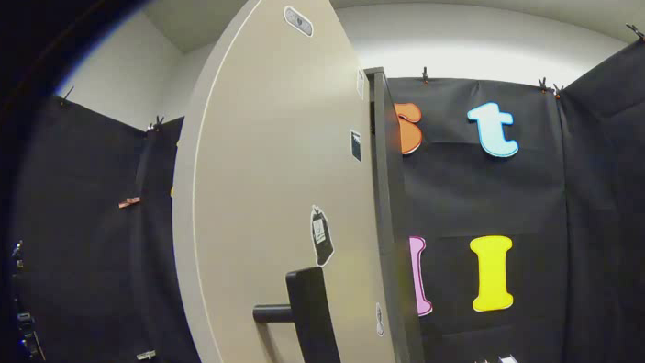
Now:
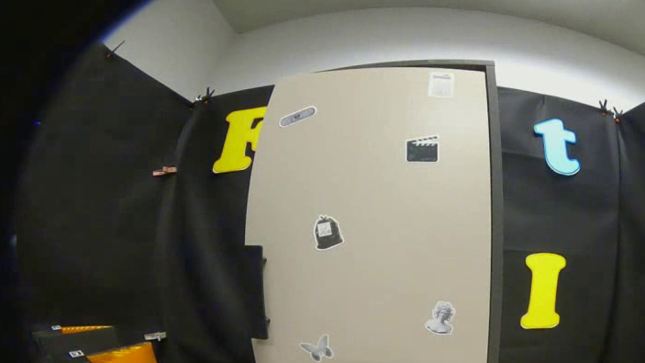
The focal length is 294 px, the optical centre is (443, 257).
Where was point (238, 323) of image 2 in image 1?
hidden
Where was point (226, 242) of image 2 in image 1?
hidden
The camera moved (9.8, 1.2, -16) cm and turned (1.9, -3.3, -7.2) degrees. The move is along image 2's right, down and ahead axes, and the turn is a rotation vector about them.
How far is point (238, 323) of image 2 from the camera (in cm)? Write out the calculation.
Match in image 1: hidden, so can't triangulate
Depth by eye ≈ 91.2 cm
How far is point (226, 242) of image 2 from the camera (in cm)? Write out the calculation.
Match in image 1: hidden, so can't triangulate
Depth by eye ≈ 90.7 cm
